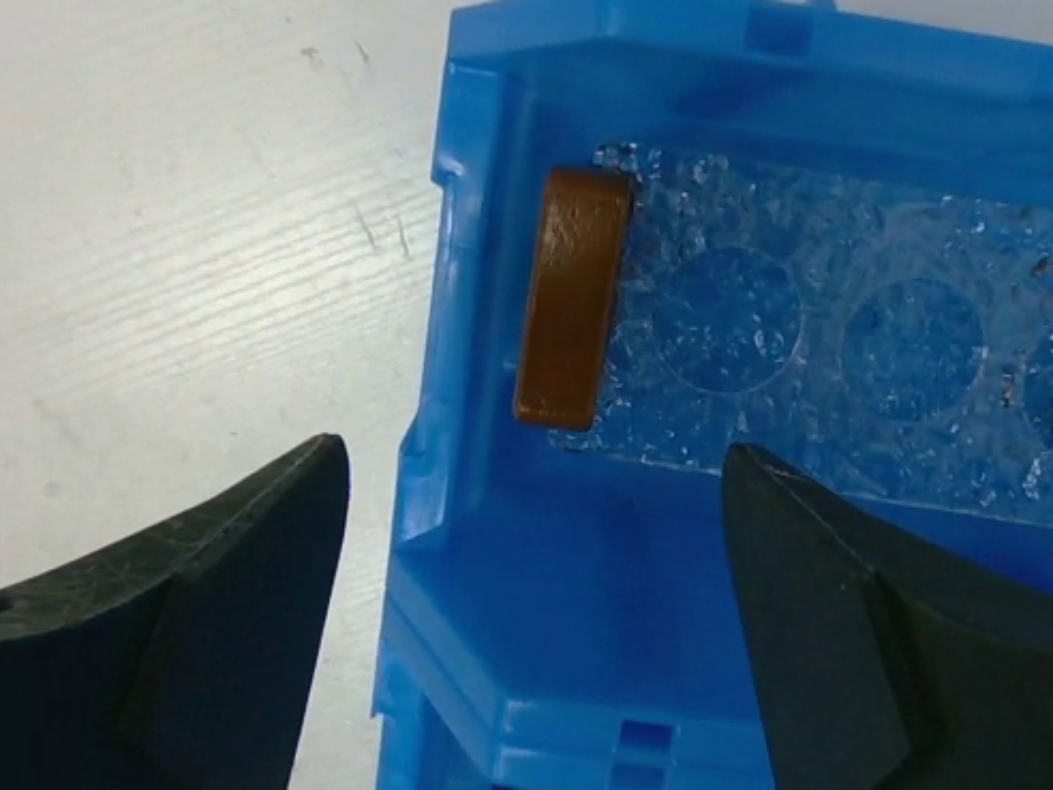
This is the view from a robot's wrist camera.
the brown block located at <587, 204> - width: 2 cm
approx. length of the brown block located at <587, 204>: 6 cm
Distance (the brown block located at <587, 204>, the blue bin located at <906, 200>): 8 cm
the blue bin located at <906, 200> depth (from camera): 20 cm
